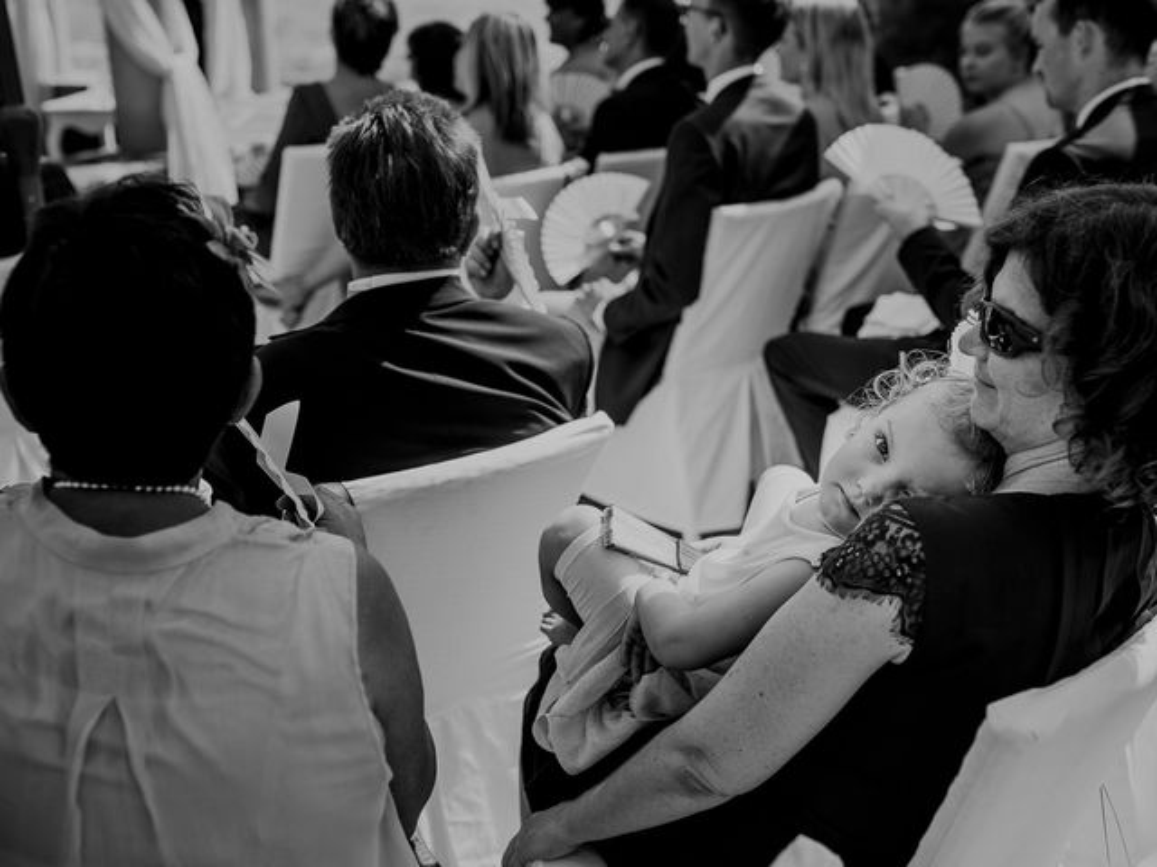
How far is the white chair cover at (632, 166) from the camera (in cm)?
456.2
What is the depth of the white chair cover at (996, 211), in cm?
368.5
